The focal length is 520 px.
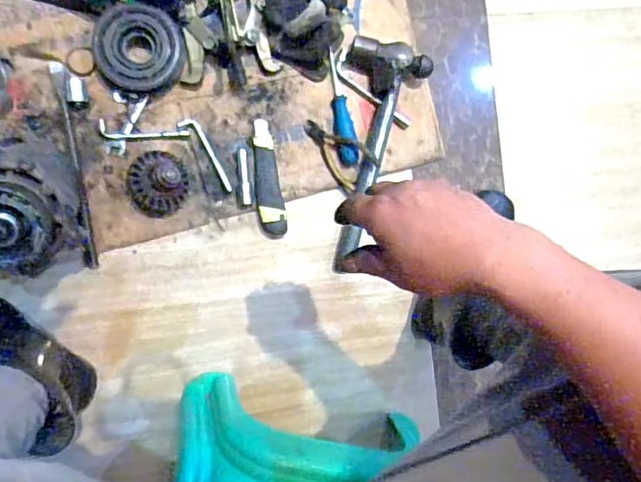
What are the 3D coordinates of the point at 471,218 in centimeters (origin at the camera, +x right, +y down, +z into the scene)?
(9.6, -1.5, 33.0)

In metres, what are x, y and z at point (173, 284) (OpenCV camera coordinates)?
(-0.205, 0.061, 0.726)

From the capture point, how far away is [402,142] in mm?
771

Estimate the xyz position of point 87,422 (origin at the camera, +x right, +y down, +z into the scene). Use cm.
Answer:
(-31.8, 24.8, 71.1)

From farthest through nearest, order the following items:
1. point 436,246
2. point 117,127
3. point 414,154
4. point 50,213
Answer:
point 414,154
point 117,127
point 50,213
point 436,246

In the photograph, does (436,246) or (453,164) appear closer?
(436,246)

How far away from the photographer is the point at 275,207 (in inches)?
28.99

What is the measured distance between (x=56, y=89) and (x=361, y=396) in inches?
23.80

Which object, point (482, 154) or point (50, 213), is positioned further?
point (482, 154)

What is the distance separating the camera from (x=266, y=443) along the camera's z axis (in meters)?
0.612

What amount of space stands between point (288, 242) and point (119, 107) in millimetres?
295

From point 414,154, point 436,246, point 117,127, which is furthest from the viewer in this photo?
point 414,154

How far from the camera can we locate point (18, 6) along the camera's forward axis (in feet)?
2.234

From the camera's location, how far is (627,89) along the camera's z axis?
0.895 m

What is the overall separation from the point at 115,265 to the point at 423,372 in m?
0.476

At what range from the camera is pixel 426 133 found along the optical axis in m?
0.784

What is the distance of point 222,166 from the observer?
2.373 ft

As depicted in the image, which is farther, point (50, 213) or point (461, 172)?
point (461, 172)

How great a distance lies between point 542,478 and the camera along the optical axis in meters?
0.386

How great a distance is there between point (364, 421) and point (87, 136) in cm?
56.7

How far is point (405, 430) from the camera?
0.784m

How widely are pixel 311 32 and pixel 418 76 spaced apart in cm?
17.4

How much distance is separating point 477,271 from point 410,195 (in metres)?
0.068
